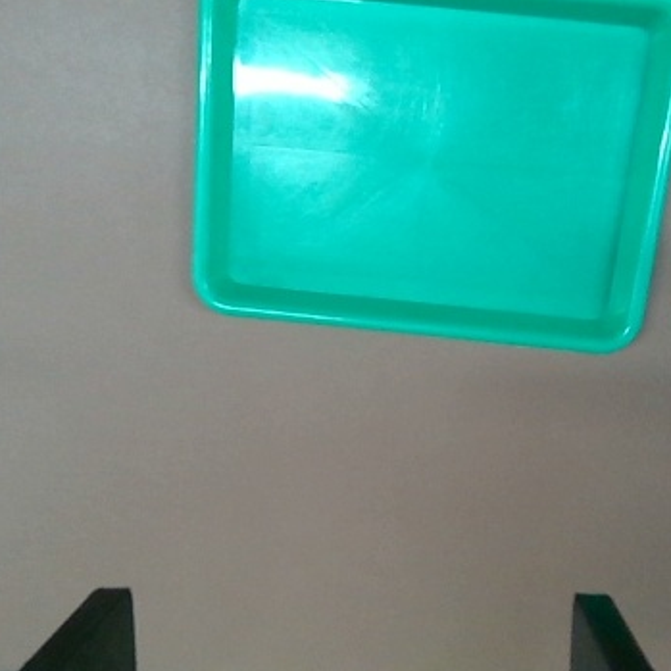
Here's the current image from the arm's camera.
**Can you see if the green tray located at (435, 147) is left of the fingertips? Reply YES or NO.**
NO

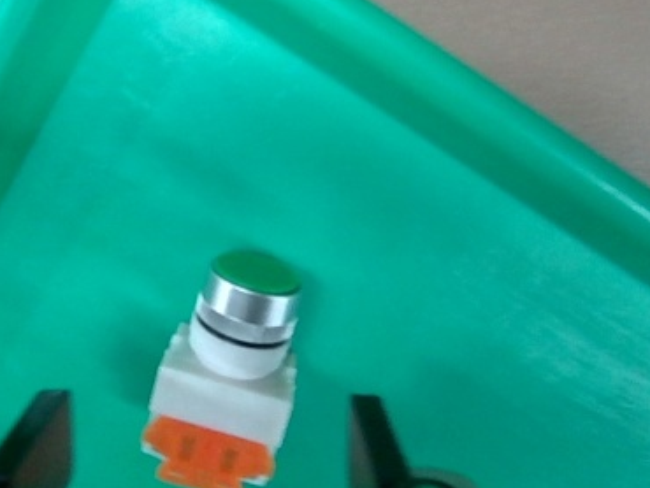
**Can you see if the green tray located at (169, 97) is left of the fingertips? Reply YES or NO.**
YES

